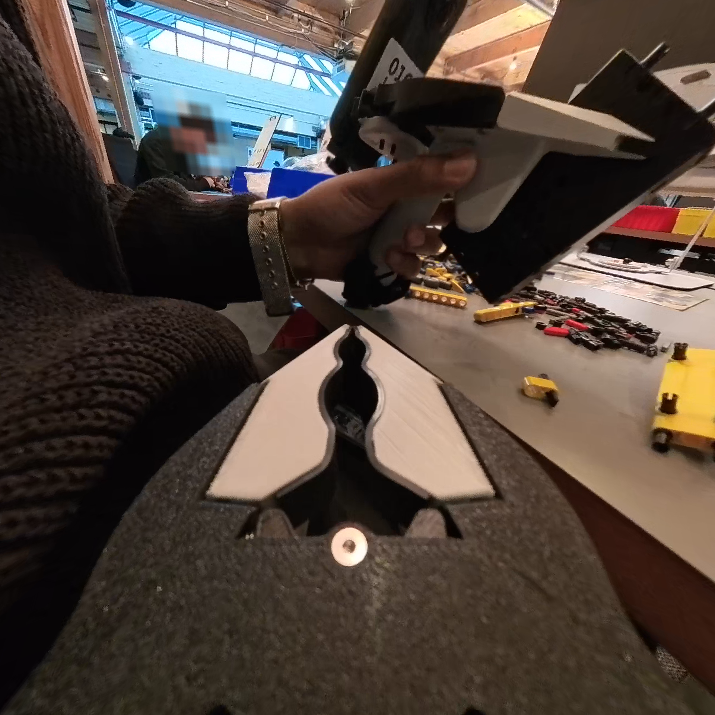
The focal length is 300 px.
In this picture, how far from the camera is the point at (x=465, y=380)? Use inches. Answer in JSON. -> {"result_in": 6}
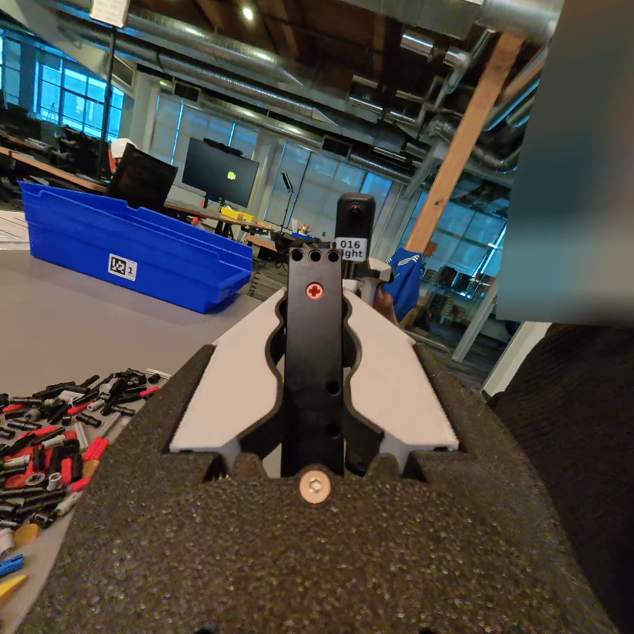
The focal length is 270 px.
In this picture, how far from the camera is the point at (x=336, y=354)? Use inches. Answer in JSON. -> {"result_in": 4}
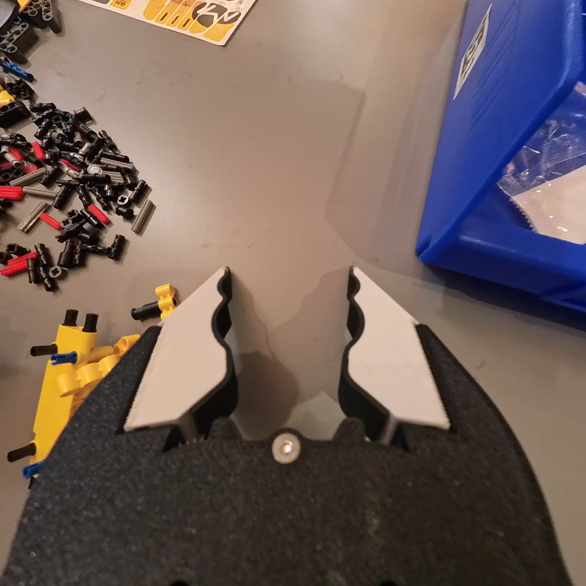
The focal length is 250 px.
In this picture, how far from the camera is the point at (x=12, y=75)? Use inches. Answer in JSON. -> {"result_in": 8}
